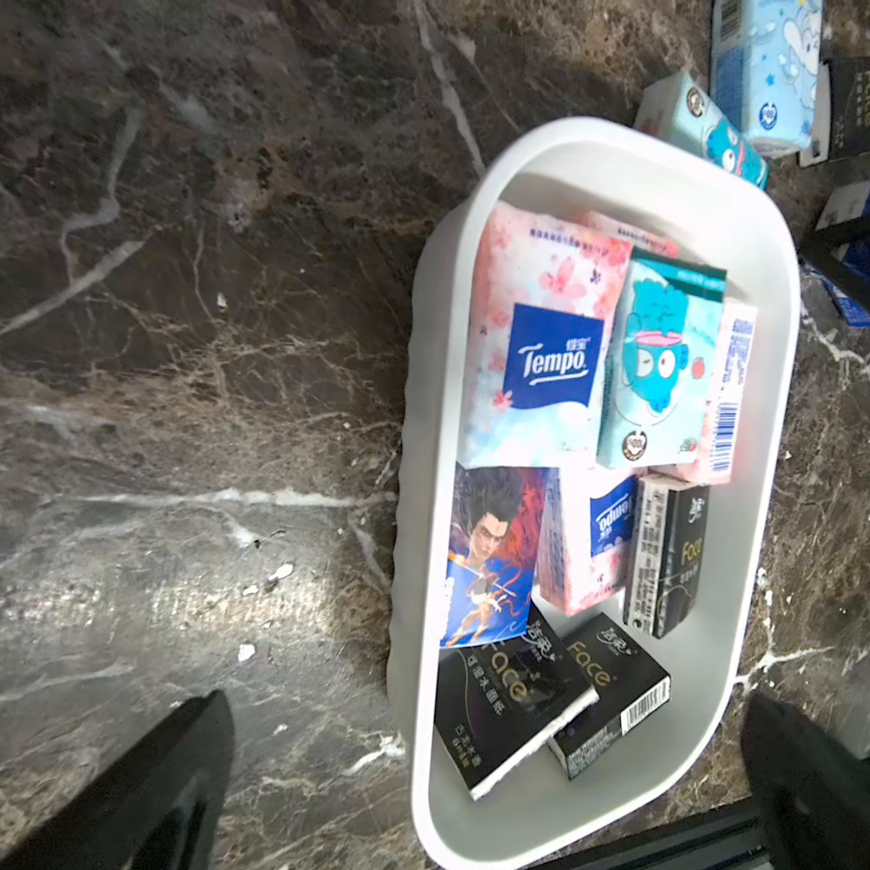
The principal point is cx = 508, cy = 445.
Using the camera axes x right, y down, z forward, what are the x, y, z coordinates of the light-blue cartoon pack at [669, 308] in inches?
2.4, -1.7, 7.0
